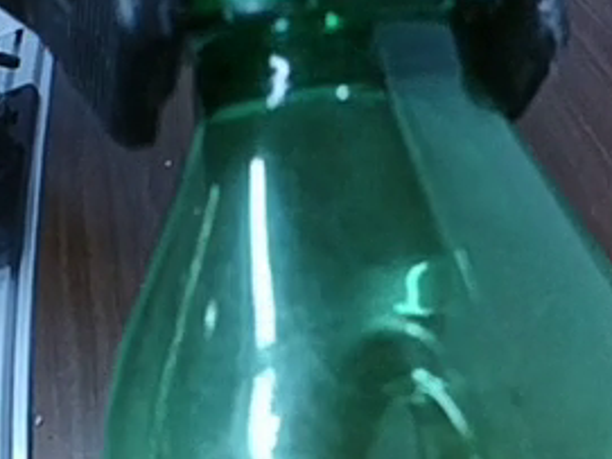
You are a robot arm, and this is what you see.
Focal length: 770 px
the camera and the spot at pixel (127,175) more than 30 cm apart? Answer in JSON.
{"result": true}
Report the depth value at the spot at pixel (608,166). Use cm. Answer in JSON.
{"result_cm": 43.2}
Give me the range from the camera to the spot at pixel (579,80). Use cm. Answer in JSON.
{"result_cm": 48.5}
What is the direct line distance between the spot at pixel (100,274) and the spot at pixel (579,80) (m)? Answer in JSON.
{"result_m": 0.338}
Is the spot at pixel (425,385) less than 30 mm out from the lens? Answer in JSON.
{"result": false}
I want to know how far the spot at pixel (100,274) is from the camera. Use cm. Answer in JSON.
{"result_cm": 47.4}
